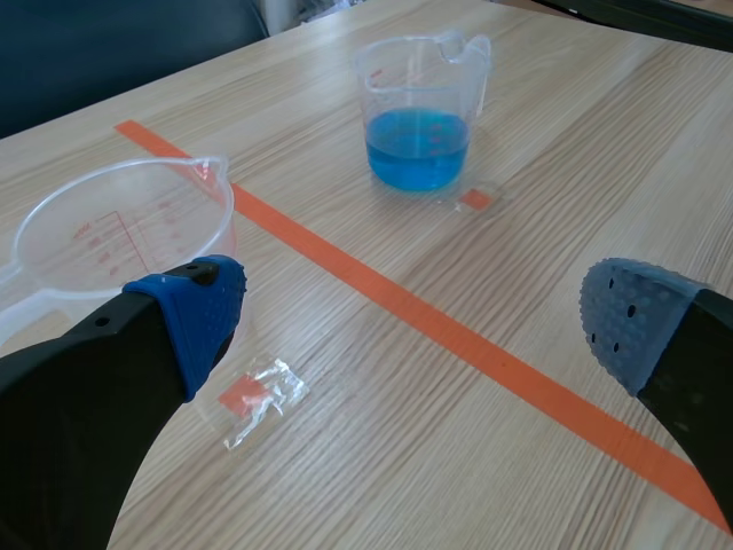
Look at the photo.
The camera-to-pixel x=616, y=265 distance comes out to 10 cm.
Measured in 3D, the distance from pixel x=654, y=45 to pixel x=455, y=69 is 37 cm.
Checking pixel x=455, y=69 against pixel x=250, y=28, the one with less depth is pixel x=455, y=69.
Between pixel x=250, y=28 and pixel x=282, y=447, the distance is 56 cm.
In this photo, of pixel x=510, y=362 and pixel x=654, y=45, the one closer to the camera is pixel x=510, y=362.
